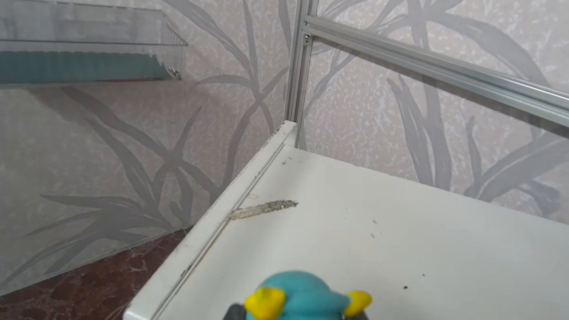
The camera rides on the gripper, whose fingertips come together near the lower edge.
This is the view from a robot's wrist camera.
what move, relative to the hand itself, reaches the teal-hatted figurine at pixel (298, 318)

Right by 0.3 cm, then up by 1.1 cm, then back by 0.7 cm.

